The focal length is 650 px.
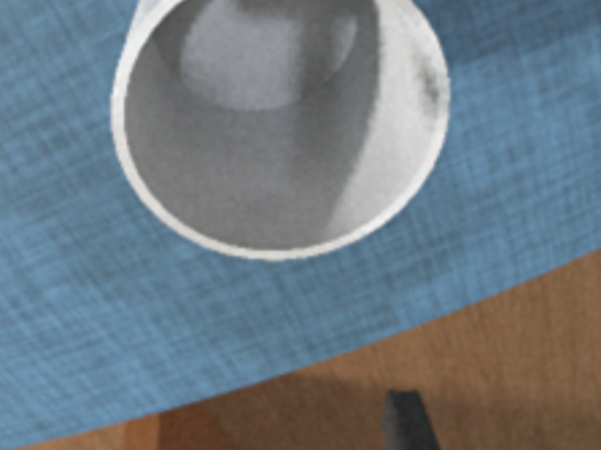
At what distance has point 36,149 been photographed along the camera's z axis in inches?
10.06

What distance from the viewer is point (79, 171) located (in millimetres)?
264

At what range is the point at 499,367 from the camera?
1.64m

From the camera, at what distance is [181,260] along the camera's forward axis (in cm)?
29.8

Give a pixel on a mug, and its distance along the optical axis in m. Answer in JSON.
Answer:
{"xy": [270, 76], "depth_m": 0.248}

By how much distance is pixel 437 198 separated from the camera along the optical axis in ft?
0.97
